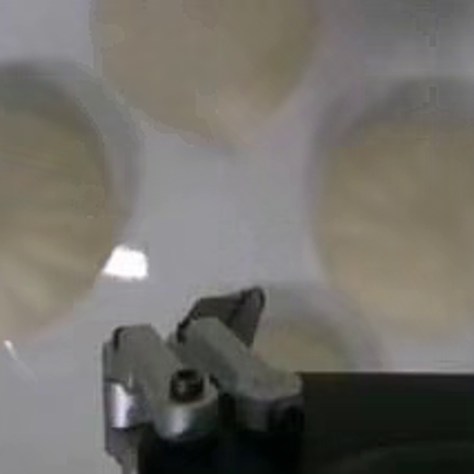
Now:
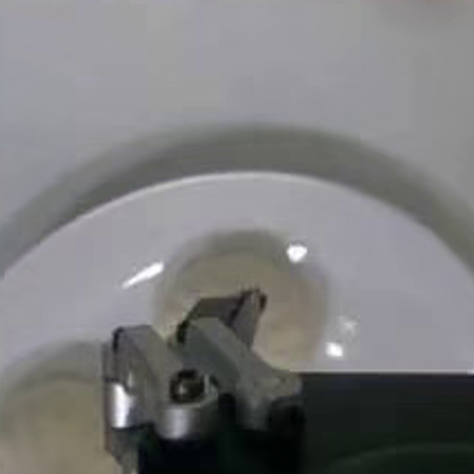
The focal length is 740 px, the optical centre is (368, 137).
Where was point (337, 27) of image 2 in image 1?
out of view
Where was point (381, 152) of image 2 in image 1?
out of view
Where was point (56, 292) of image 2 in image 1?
out of view
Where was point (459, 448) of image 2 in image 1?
on the gripper
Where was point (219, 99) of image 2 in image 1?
out of view
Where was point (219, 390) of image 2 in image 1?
on the gripper
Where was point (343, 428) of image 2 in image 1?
on the gripper
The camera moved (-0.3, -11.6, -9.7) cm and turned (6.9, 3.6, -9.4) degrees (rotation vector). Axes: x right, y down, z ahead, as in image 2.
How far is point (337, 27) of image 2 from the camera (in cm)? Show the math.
Same point in image 1: out of view, so can't triangulate
Depth by eye ≈ 39.7 cm
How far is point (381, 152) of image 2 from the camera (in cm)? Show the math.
Same point in image 1: out of view, so can't triangulate
Depth by eye ≈ 40.0 cm
